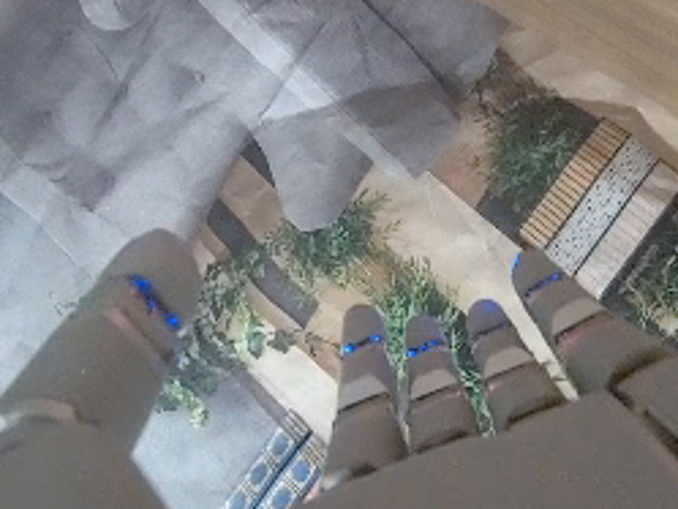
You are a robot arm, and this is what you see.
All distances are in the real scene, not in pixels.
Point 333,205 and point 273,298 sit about 10cm from each other.
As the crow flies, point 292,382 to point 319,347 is 4cm.
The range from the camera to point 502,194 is 53cm.
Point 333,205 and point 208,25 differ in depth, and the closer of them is point 333,205.
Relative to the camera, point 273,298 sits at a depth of 63cm.
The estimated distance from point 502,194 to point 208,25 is 38cm.
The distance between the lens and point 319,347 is 60cm.
